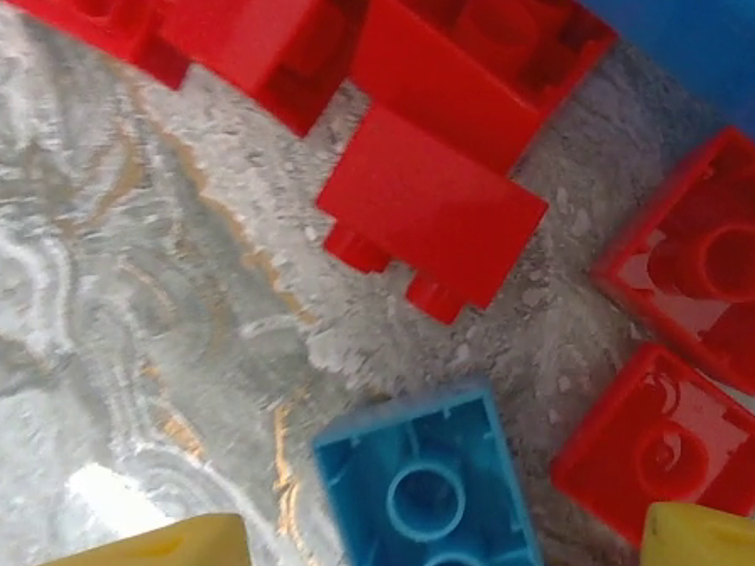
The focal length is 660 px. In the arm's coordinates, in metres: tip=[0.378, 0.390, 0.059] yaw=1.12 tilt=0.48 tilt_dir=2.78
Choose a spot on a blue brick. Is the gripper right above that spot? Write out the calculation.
Blue brick: at (414, 472)
Going straight down, the gripper lands at: (450, 499)
Offset right in the picture ≈ -0.006 m
Offset up in the picture ≈ 0.004 m
Picture right, in the arm's axes = (cos(yaw), sin(yaw)) = (cos(1.12), sin(1.12)) = (0.436, 0.900)
Picture up, in the arm's axes = (-sin(yaw), cos(yaw)) = (-0.900, 0.436)
Move = offset right · picture right + offset up · picture up = -0.006 · (0.436, 0.900) + 0.004 · (-0.900, 0.436) = (-0.006, -0.004) m
Target = tip + move = (0.378, 0.390) + (-0.006, -0.004) = (0.372, 0.386) m
Distance to move = √((-0.006)² + (-0.004)²) = 0.007 m
Lined up (within 0.02 m)? 0.007 < 0.02, so yes
